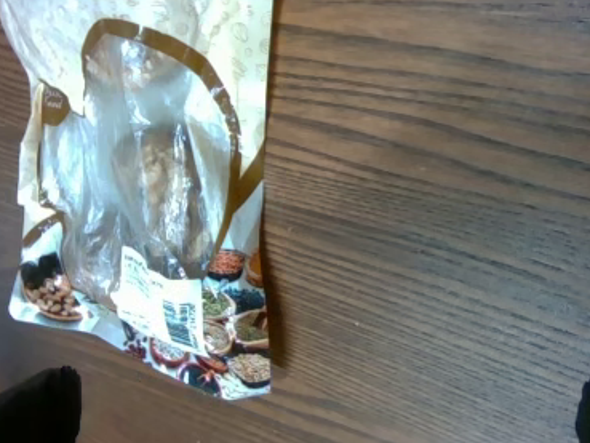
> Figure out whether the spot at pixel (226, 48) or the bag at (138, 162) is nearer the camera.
The spot at pixel (226, 48).
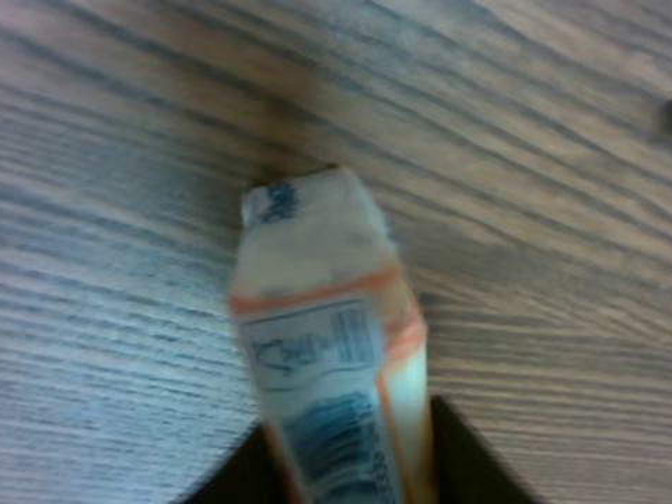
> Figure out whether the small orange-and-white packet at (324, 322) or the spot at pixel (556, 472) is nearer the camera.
The small orange-and-white packet at (324, 322).
